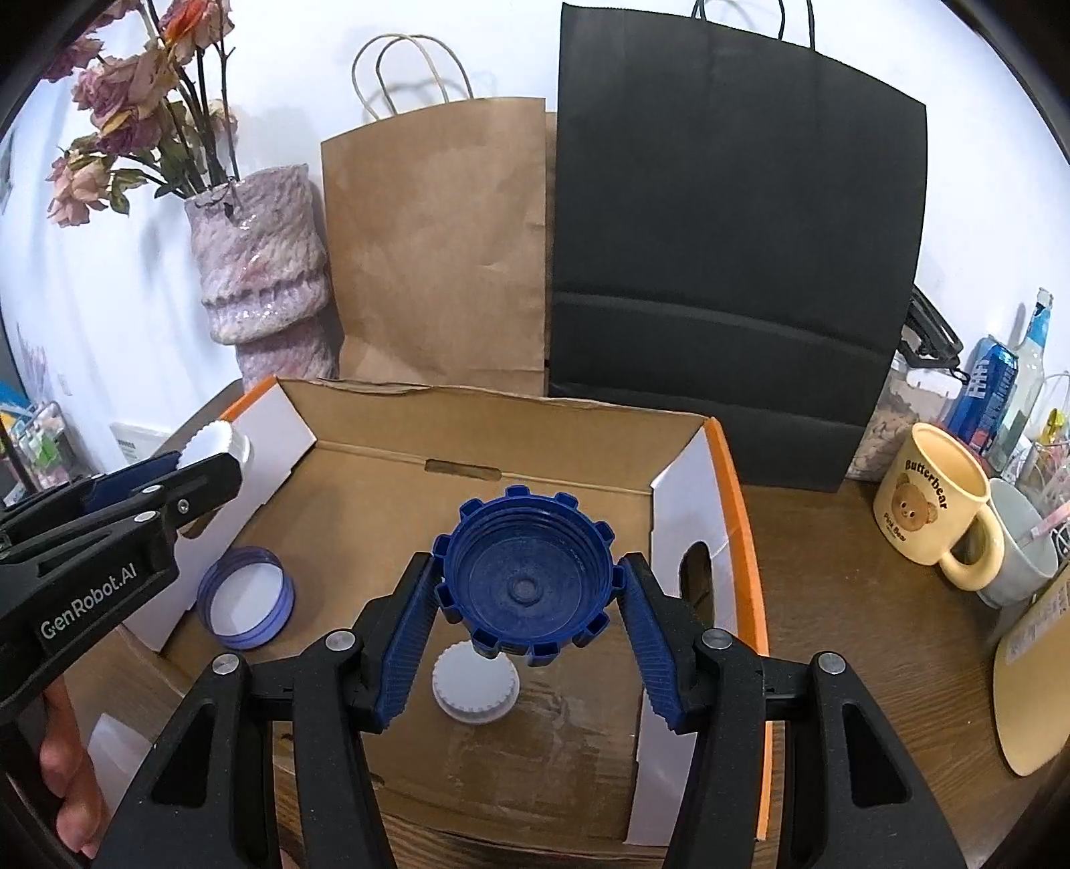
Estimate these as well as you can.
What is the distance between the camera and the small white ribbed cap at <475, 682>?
About 16.0 cm from the camera.
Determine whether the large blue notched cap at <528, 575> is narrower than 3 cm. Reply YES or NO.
NO.
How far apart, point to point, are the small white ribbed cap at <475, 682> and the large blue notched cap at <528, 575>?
It comes to 8.3 cm.
